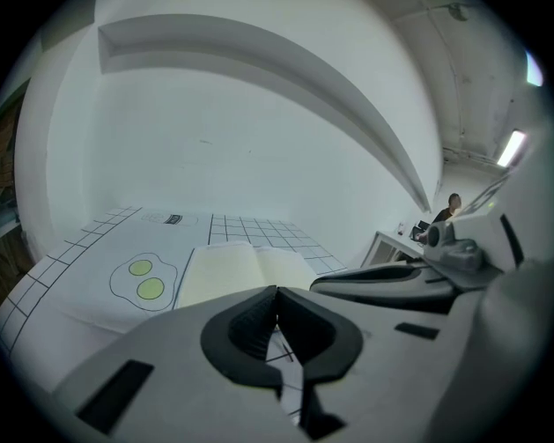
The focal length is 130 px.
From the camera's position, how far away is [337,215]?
84.6 centimetres

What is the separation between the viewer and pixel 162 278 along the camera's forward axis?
0.178m

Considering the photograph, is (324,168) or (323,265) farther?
(324,168)

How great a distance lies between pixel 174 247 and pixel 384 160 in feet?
4.597

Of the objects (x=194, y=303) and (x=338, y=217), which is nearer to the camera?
(x=194, y=303)

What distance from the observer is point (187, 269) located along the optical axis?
22.1cm

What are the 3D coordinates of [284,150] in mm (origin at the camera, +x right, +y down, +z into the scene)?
(32, -318, 550)

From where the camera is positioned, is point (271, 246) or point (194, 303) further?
point (271, 246)

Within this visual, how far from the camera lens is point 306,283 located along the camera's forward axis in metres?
0.266

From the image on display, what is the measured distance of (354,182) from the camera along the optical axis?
0.805 metres

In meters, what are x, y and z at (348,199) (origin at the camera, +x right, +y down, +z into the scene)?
(0.484, -0.150, 0.836)

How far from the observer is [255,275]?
26.4 centimetres

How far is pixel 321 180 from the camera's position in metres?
0.687

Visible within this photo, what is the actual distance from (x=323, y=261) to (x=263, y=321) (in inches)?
13.76

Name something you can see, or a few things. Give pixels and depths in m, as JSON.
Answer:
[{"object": "notebook", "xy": [240, 270], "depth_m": 0.263}]

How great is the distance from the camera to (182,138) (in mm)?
380

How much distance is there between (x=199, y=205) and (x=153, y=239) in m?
0.259

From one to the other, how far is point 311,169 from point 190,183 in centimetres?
55.5
